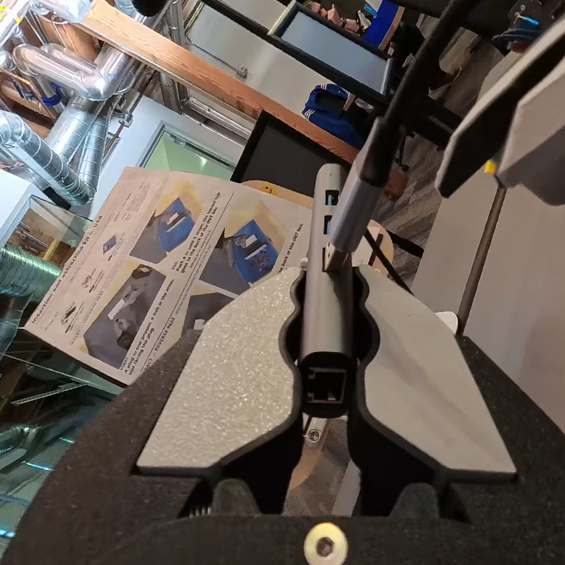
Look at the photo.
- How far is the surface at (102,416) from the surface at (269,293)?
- Approx. 0.05 m.
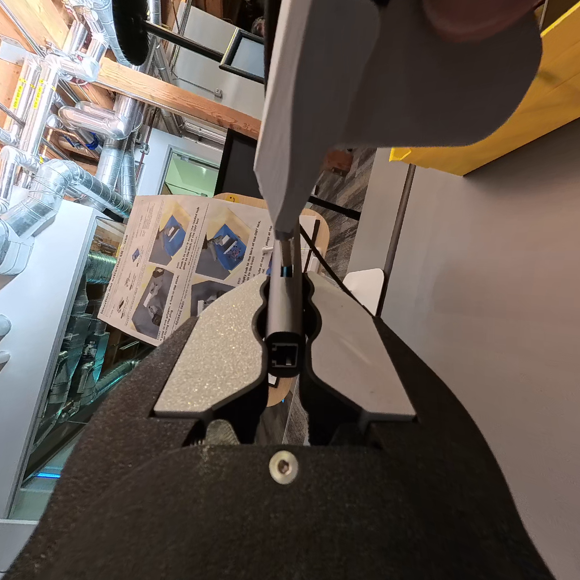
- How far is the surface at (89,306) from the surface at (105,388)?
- Approx. 1.70 m.
